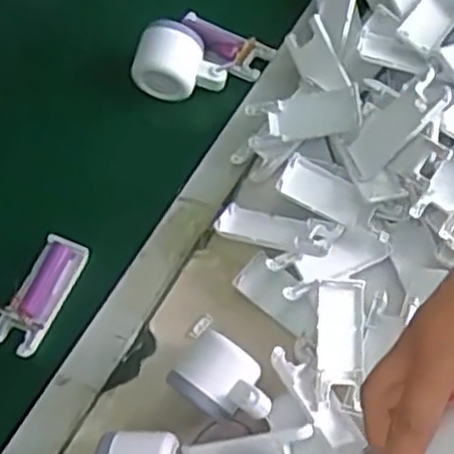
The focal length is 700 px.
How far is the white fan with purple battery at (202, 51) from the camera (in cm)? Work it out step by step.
Endpoints: (133, 56), (273, 56)
Real size: about 13.1 cm
Apparent size = 273 - 133 = 140 px
Depth = focal length * real size / apparent size = 700 * 13.1 / 140 = 65.5 cm
